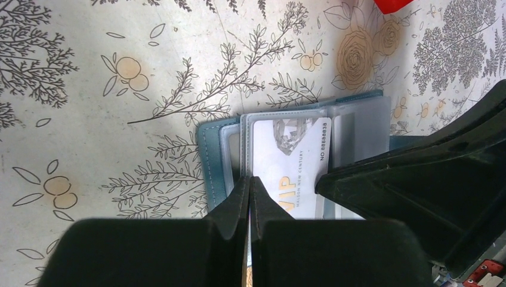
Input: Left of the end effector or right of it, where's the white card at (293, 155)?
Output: right
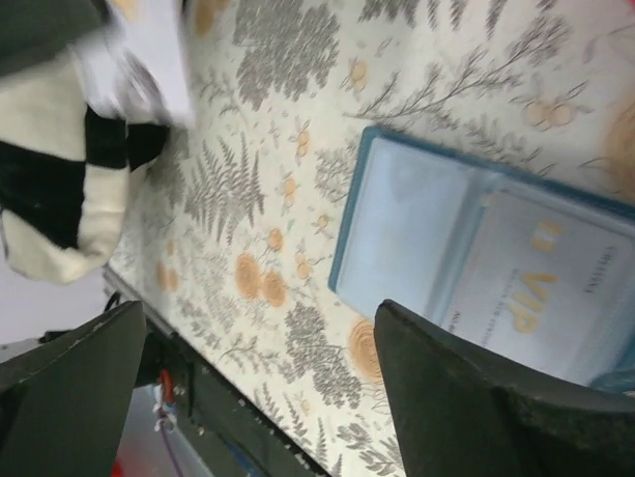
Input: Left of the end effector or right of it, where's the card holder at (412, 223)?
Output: right
